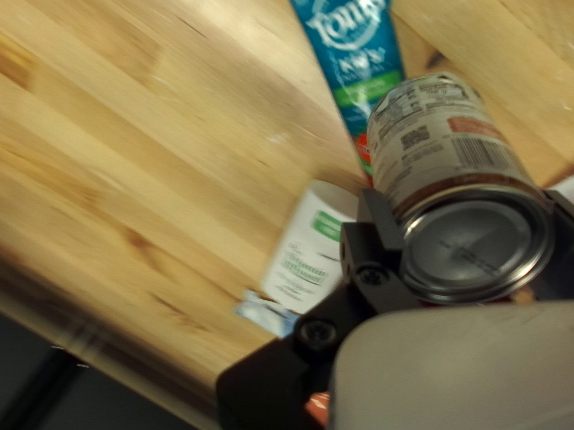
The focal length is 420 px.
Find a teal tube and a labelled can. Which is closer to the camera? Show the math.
Teal tube: at (357, 68), depth ≈ 23.3 cm
Labelled can: at (453, 143), depth ≈ 13.8 cm
Comparison: 13.8 < 23.3
Closer: labelled can
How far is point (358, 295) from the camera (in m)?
0.101
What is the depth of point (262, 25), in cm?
25.7
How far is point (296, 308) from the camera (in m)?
0.357
